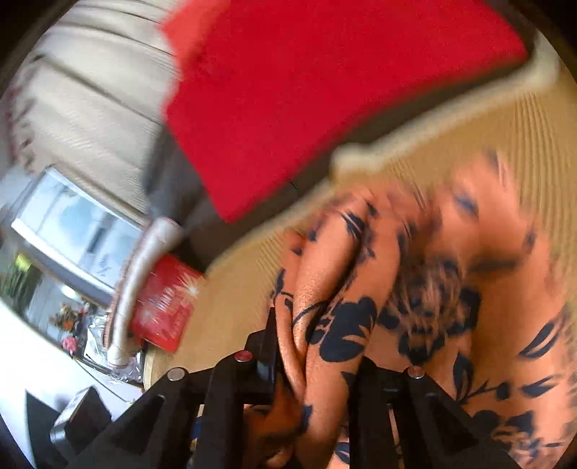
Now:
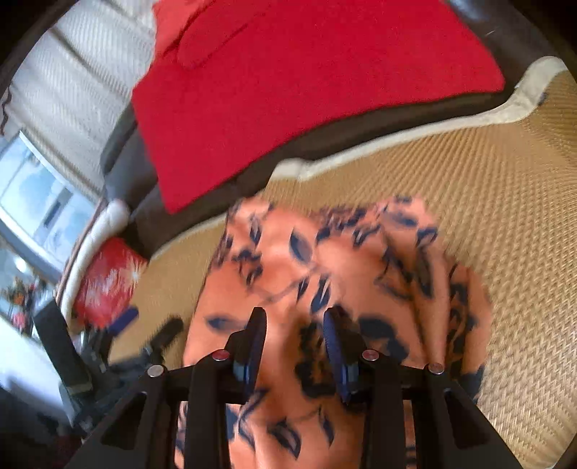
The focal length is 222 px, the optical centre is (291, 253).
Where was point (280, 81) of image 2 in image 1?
[312, 74]
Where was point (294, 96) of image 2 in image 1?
[331, 87]
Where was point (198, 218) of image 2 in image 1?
[253, 226]
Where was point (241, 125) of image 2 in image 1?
[283, 124]
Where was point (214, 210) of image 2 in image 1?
[269, 215]
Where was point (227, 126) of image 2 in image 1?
[269, 127]
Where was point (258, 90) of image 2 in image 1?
[293, 87]
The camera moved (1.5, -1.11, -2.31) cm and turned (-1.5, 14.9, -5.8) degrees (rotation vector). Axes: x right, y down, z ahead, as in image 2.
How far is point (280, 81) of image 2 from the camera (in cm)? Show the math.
Match in image 1: (312, 74)
Lens distortion: too large to triangulate
Depth ≈ 34.0 cm
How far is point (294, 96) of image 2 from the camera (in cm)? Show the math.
Match in image 1: (331, 87)
Lens distortion: too large to triangulate
Depth ≈ 34.6 cm
